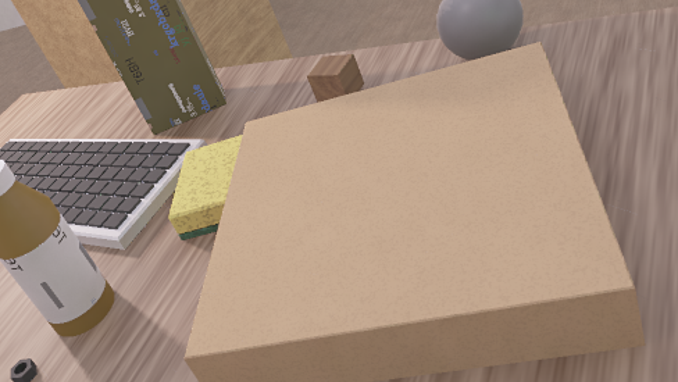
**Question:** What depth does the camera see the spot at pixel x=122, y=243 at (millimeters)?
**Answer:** approximately 573 millimeters

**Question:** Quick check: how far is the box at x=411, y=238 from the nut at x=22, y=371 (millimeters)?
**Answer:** approximately 292 millimeters

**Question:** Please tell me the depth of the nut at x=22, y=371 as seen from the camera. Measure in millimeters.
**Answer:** approximately 500 millimeters

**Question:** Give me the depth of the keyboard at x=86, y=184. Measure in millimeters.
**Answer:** approximately 650 millimeters

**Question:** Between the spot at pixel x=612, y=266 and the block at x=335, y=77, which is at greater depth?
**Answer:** the block at x=335, y=77

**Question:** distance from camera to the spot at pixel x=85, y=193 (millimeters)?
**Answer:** approximately 642 millimeters

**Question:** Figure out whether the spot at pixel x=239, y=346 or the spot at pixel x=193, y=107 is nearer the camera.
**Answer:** the spot at pixel x=239, y=346

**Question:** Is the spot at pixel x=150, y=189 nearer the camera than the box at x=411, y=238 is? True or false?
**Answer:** false

